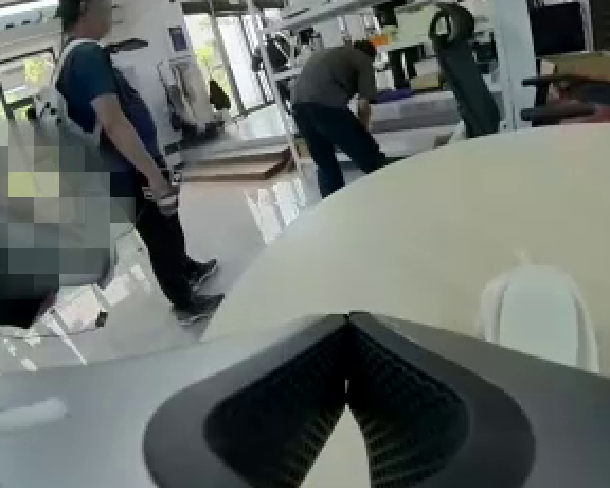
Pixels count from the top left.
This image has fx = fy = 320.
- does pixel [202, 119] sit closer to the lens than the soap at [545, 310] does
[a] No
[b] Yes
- a
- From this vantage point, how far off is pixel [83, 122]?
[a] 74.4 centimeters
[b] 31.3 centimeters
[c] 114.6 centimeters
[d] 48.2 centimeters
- c
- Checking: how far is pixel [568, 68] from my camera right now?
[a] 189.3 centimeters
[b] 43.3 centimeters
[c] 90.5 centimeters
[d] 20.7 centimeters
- a
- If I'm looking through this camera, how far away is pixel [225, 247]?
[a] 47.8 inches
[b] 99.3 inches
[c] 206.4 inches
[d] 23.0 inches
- b
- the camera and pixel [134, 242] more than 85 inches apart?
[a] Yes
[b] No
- a
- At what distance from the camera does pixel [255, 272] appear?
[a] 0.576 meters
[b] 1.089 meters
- a
